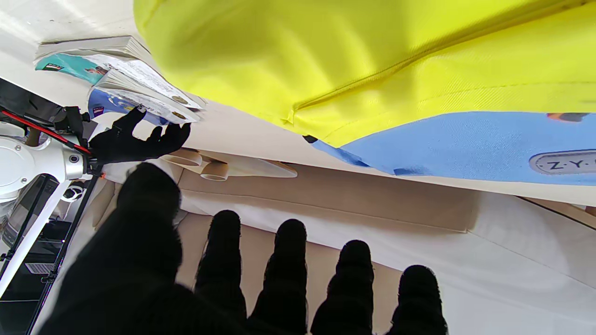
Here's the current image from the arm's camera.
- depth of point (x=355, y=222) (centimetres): 50.9
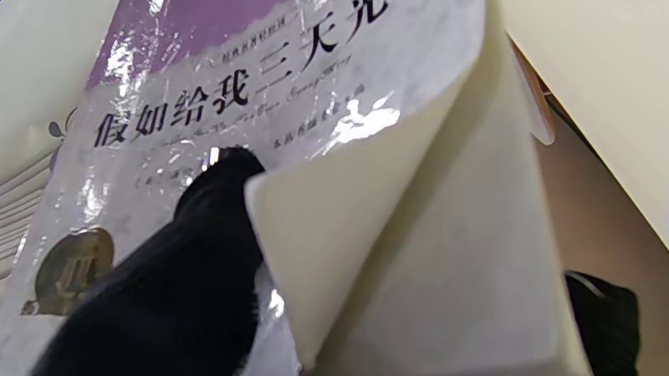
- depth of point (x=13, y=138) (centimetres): 77.3
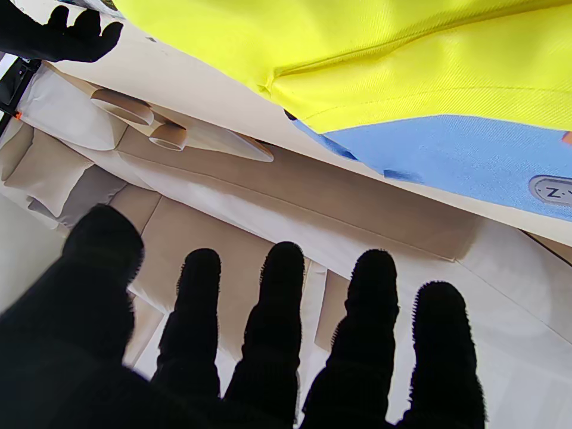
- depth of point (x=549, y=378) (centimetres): 47.6
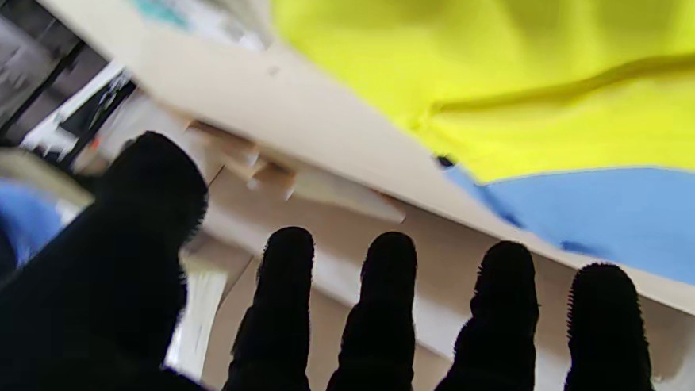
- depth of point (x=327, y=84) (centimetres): 43.7
